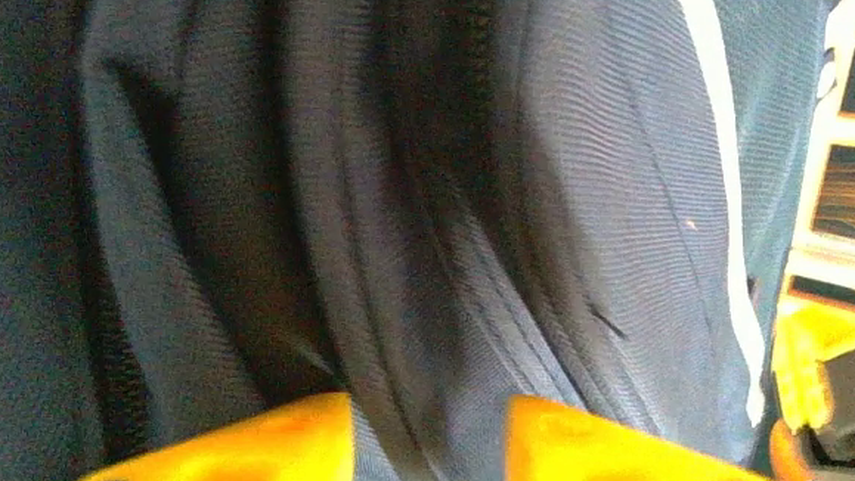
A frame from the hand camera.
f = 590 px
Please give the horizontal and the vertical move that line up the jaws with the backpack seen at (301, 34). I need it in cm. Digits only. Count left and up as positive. [1.7, 5.9]
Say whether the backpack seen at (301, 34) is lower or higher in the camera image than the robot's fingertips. higher
